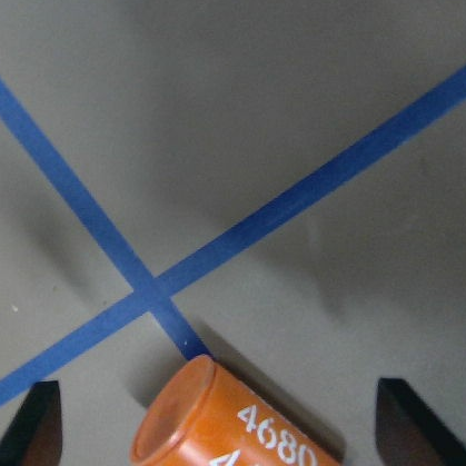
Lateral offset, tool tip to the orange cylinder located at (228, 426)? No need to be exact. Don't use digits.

right three millimetres

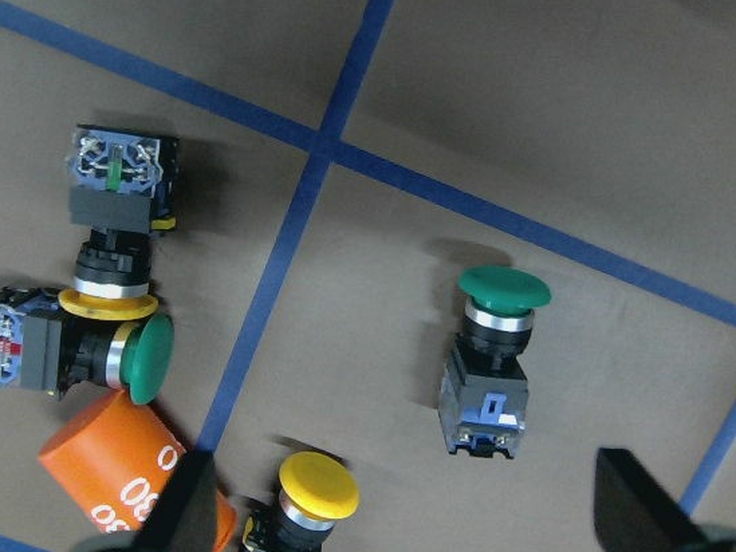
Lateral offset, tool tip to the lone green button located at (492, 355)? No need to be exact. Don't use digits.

right forty-three millimetres

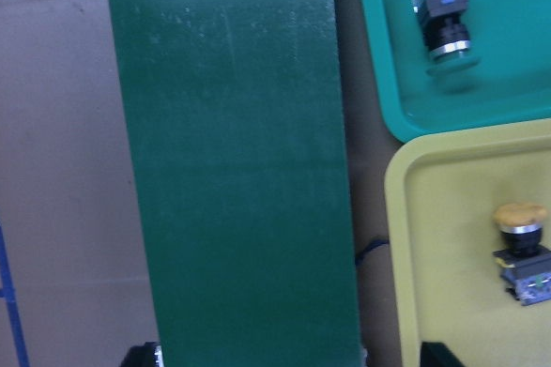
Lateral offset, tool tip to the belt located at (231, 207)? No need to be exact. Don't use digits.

left twenty-eight millimetres

